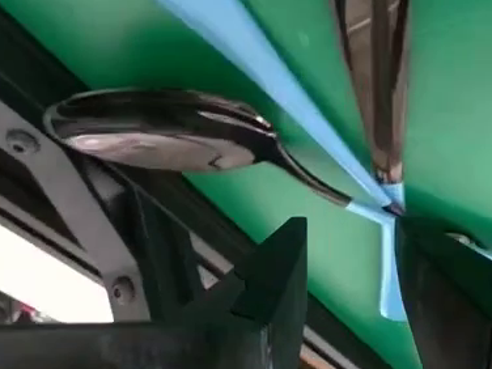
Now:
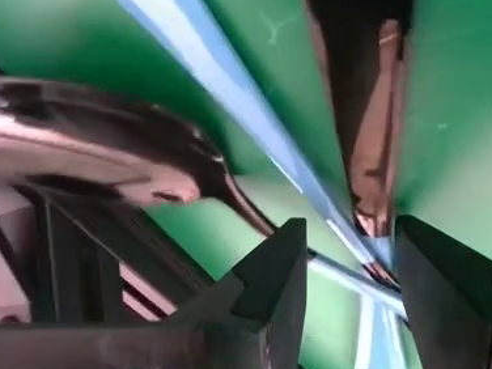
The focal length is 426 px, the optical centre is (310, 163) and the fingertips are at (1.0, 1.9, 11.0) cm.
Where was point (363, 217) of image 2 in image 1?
[380, 171]
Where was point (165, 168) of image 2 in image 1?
[231, 145]
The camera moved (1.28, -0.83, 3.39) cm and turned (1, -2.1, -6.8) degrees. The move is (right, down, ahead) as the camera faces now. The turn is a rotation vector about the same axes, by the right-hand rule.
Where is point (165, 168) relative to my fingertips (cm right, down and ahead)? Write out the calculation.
Same point in image 1: (231, 145)
Lens distortion: small
Corrected for the turn = (231, 145) rotated by (-1, 2.1, 6.8) degrees = (249, 144)
Shift in x = 249 − 165 = 84 px
Pixels from centre = 249 − 310 = -61 px
Depth = (focal length × move right − pixels from centre × move ahead) ÷ shift = (426 × 1.28 − (-61) × 3.39) ÷ 84 = (545.28 − (-206.79)) ÷ 84 = 752.07 ÷ 84 = 9.0 cm
Right of the camera = (x − centre x) × depth ÷ focal length = (165 − 310) × 9.0 ÷ 426 = -3.1 cm
Down from the camera = (y − centre y) × depth ÷ focal length = (168 − 163) × 9.0 ÷ 426 = 0.1 cm
Offset = (right, down, depth) − fingertips = (-3.1, 0.1, 9.0) − (1.0, 1.9, 11.0) = (-4.1, -1.8, -2.0) cm
Between the fingers? no
